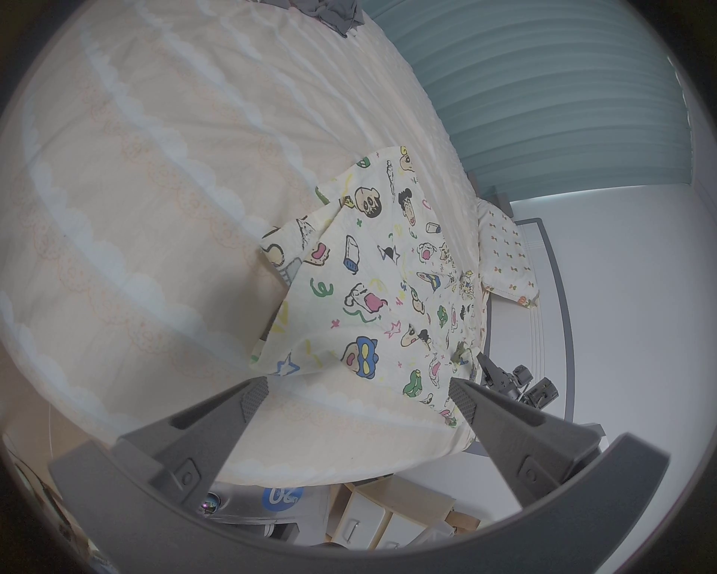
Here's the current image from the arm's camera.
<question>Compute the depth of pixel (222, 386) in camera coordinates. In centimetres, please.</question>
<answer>9.7 centimetres</answer>
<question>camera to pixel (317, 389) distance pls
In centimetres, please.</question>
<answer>15.0 centimetres</answer>
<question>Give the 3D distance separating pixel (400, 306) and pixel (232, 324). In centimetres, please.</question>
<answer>16.4 centimetres</answer>
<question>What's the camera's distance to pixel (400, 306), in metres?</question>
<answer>0.211 metres</answer>
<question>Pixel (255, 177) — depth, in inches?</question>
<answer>4.9 inches</answer>
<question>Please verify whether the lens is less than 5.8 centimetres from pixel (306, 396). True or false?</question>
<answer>false</answer>
